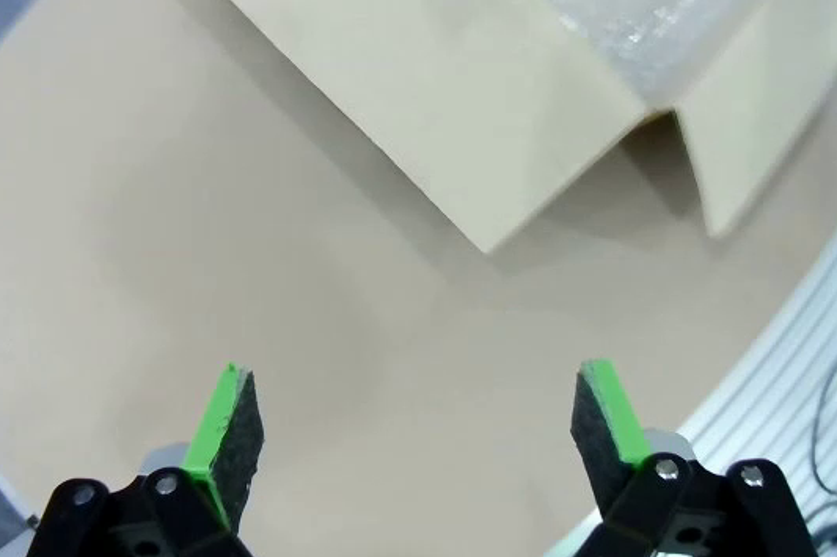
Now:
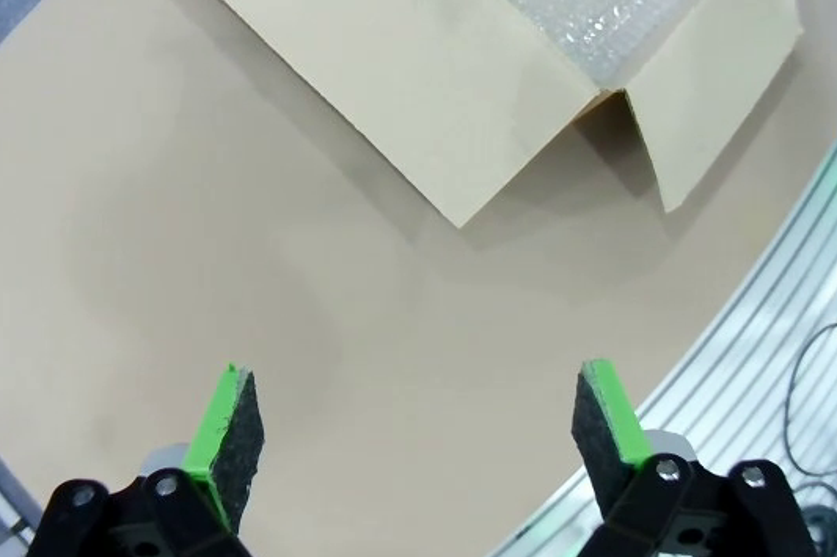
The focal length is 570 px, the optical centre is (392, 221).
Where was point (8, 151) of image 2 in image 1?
[5, 160]
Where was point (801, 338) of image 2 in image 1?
[833, 354]
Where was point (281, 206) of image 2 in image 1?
[294, 224]
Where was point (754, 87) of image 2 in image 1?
[806, 100]
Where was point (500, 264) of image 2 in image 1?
[530, 290]
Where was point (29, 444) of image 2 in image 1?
[33, 464]
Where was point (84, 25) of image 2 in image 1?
[82, 25]
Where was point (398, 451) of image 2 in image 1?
[416, 484]
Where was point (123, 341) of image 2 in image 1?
[127, 364]
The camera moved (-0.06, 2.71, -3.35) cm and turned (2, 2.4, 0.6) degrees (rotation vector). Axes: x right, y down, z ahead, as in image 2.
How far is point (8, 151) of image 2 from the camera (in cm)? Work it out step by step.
Same point in image 1: (5, 160)
Lens distortion: too large to triangulate
Estimated depth ≈ 40.2 cm
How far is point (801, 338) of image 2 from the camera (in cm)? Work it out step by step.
Same point in image 1: (833, 354)
Lens distortion: too large to triangulate
Estimated depth ≈ 54.9 cm
